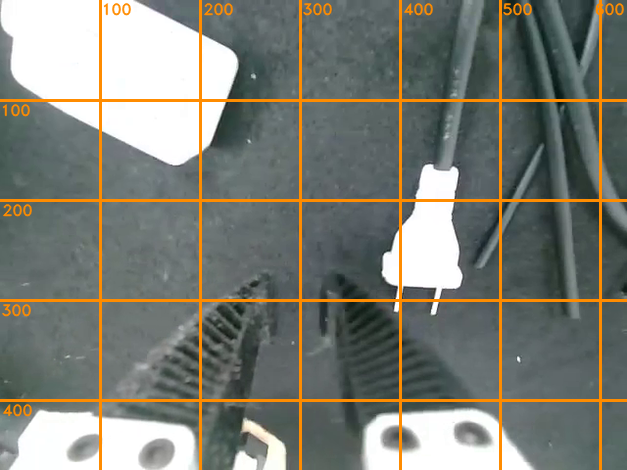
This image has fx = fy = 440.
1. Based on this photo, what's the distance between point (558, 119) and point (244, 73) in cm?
8.9 centimeters
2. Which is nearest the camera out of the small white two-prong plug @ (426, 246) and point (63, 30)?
point (63, 30)
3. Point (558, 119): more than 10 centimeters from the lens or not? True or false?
true
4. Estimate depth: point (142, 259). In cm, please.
15.1 centimeters
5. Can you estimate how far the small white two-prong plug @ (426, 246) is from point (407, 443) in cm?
7.6 centimeters
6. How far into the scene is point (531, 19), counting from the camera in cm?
11.5 centimeters
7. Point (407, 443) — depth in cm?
7.5 centimeters
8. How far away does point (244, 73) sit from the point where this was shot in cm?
12.4 centimeters
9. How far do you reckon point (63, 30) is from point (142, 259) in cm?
7.4 centimeters
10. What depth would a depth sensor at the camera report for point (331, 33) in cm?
11.8 centimeters
